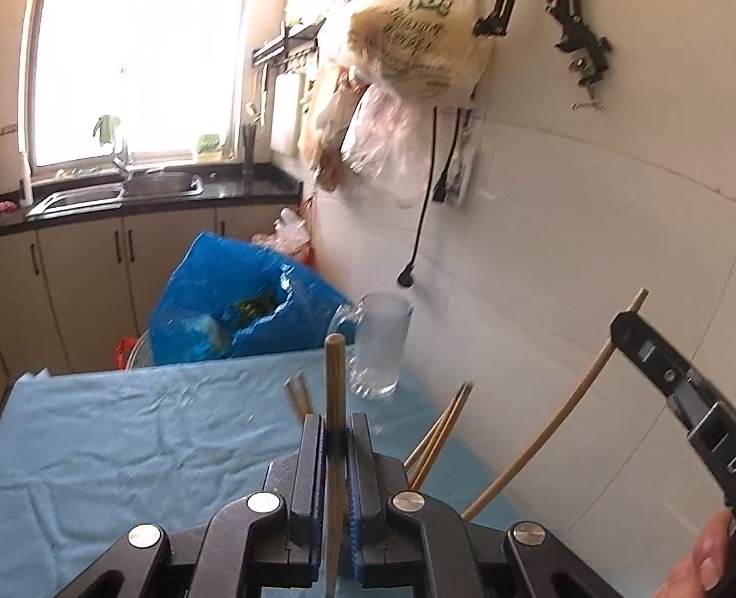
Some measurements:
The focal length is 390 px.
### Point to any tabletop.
(119, 459)

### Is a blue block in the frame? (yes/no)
No

